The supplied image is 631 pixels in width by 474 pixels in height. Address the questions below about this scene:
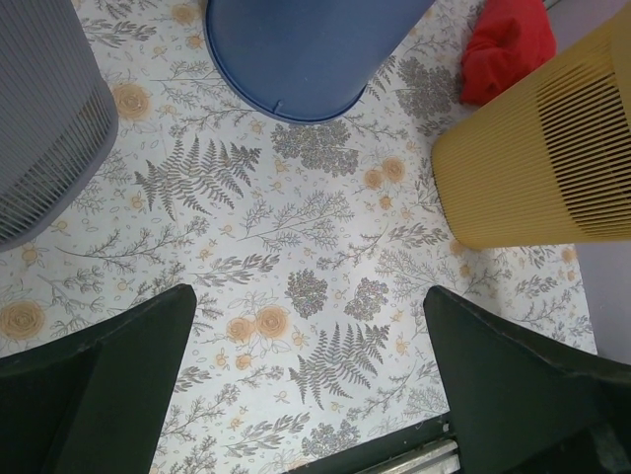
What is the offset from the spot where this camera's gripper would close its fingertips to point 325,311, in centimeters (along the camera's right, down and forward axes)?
(1.4, 7.3, 36.1)

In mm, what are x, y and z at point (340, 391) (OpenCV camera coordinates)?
(30, 196, 504)

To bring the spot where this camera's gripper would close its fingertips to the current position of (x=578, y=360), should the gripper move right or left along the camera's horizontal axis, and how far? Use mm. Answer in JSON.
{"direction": "right", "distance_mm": 56}

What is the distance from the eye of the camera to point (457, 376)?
115 millimetres

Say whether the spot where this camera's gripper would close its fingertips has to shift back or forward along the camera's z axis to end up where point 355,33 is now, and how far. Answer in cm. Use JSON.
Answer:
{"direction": "forward", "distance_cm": 22.0}

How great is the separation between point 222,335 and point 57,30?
330mm

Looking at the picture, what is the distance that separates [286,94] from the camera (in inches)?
18.68

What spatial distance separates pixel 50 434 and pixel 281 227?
1.434 feet

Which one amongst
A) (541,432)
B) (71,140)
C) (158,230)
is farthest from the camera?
(158,230)

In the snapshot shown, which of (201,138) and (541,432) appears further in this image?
(201,138)

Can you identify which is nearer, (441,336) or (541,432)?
(541,432)

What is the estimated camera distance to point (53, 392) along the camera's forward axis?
0.069 metres

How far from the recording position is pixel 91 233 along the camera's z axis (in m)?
0.417

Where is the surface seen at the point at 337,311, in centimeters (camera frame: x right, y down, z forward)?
(2.7, 9.3, 51.7)

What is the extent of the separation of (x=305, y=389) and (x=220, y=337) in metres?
0.128

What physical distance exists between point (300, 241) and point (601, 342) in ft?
2.102

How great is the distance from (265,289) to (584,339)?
607mm

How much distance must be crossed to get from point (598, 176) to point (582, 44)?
0.136 meters

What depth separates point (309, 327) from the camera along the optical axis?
0.499 metres

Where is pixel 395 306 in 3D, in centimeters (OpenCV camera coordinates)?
(11.2, 9.2, 55.3)

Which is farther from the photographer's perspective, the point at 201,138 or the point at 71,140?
the point at 201,138

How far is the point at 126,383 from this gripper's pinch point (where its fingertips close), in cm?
7.2

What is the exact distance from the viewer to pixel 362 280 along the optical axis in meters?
0.537

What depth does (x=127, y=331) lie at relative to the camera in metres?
0.096

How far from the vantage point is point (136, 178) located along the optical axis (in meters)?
0.442

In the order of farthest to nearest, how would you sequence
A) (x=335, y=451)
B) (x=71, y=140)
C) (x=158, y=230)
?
1. (x=335, y=451)
2. (x=158, y=230)
3. (x=71, y=140)

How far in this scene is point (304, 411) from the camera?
0.483 meters
